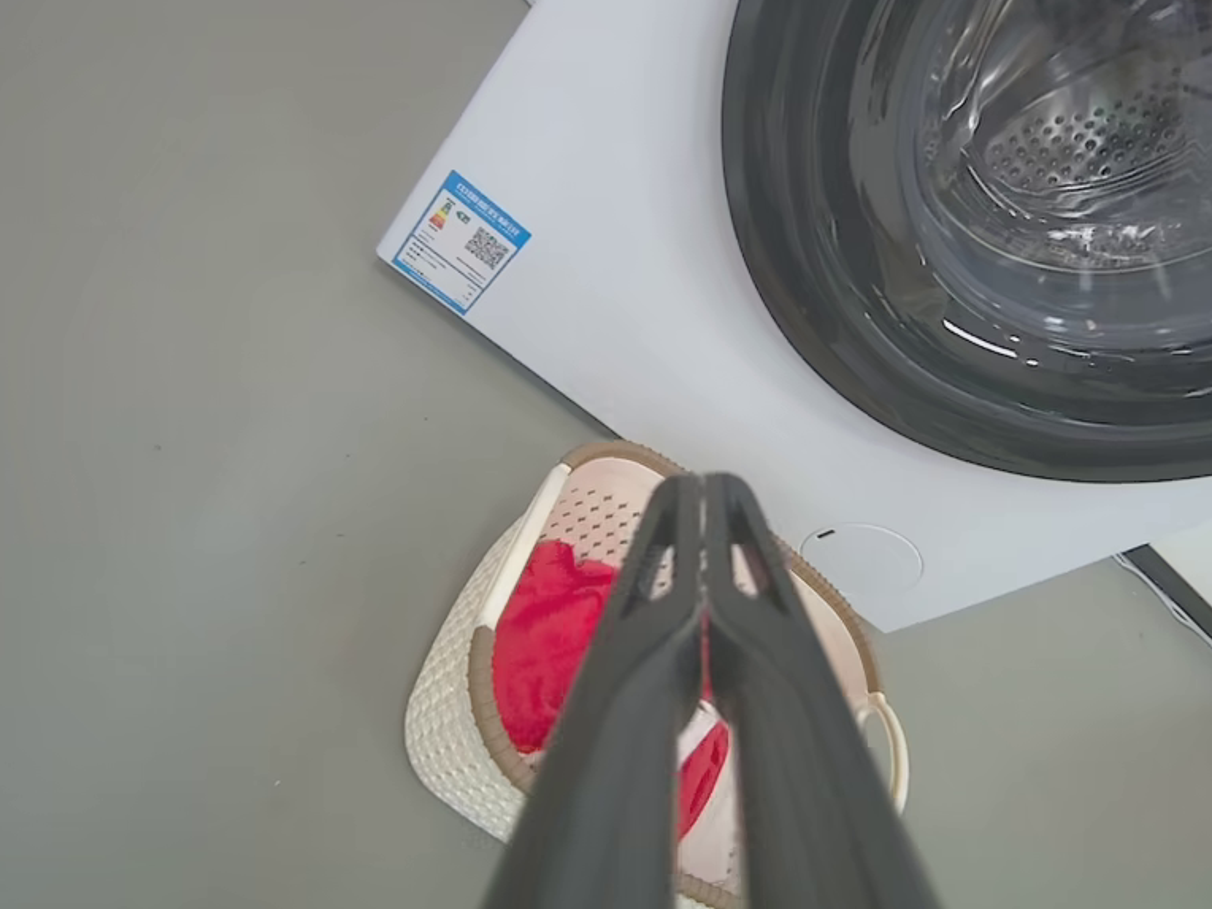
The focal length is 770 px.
1. Determine the 3D coordinates of the blue-and-white label in the camera frame, defined as x right, y down, z forward, and express them in cm.
(-18.1, -10.6, 57.2)
